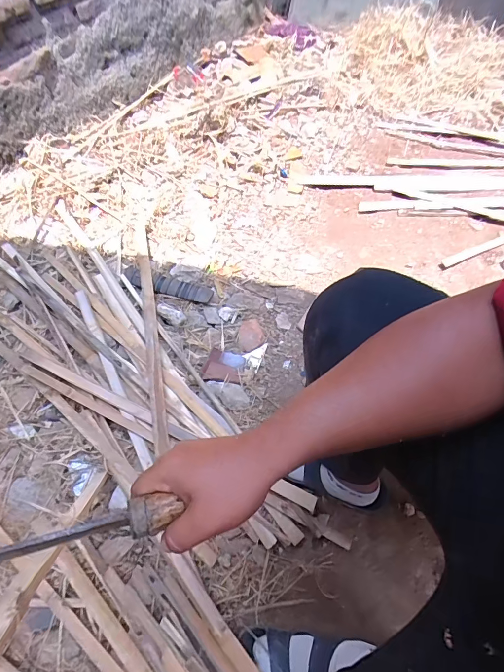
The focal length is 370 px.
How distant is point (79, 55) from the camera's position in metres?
1.329

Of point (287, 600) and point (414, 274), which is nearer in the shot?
point (287, 600)

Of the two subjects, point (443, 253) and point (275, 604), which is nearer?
point (275, 604)

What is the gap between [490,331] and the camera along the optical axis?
0.286m

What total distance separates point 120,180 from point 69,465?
2.920 ft

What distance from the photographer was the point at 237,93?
144.1 cm

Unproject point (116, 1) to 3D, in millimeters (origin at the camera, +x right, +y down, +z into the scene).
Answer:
(-494, -1220, 1352)

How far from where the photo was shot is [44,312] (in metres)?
0.885

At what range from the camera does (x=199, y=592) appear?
0.595m

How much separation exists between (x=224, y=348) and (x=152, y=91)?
133.1 cm

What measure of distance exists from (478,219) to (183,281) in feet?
2.935

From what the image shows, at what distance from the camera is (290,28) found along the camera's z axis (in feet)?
5.684

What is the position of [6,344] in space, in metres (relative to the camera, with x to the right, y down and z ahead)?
(-0.577, 0.020, 0.871)

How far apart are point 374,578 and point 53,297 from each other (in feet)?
2.898

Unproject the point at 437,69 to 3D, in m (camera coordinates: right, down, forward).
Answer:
(0.838, -1.206, 1.676)

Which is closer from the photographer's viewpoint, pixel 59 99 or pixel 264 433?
pixel 264 433

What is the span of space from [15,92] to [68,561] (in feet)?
4.586

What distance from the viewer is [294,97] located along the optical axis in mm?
1474

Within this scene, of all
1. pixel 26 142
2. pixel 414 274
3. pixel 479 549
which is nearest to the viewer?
pixel 479 549

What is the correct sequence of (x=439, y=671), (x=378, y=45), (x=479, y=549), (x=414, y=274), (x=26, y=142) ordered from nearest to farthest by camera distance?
(x=439, y=671), (x=479, y=549), (x=414, y=274), (x=26, y=142), (x=378, y=45)

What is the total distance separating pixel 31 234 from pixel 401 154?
1.256 m

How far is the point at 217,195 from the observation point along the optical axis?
1.140 m

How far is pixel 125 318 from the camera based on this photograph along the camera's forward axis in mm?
883
